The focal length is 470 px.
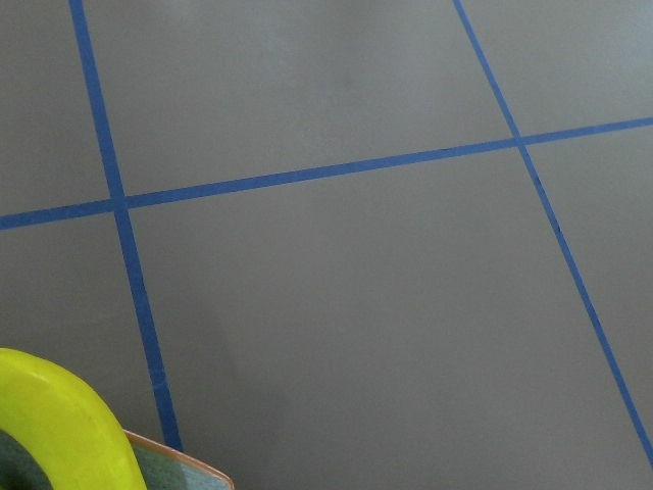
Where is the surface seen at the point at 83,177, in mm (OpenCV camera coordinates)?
(-183, -53, 355)

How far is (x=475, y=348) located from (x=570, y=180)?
0.234 meters

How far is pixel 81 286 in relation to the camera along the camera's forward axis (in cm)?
33.3

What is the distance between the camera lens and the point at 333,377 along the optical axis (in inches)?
14.59

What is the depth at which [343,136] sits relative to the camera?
441mm

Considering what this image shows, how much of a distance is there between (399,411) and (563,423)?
0.163 meters

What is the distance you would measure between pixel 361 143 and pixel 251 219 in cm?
13.4

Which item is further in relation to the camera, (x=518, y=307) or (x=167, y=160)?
(x=518, y=307)

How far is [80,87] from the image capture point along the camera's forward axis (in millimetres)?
375

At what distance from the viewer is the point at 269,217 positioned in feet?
1.291

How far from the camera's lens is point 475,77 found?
519 millimetres

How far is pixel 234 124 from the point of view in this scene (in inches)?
16.08

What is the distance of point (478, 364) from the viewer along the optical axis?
41.4cm

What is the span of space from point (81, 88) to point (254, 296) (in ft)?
0.706

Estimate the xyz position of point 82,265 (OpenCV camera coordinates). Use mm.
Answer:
(-174, 13, 337)

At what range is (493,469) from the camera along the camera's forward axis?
0.390 m

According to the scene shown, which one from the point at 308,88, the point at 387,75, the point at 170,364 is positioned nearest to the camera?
the point at 170,364

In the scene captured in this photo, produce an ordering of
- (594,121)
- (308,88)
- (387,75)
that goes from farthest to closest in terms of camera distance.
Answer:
(594,121) > (387,75) > (308,88)

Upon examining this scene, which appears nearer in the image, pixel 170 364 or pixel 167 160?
pixel 170 364

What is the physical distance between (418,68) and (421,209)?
0.160 meters

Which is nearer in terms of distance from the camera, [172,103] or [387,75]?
[172,103]

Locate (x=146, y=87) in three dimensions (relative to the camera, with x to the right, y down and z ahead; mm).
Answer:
(-149, -133, 393)

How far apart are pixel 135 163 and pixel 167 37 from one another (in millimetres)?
126
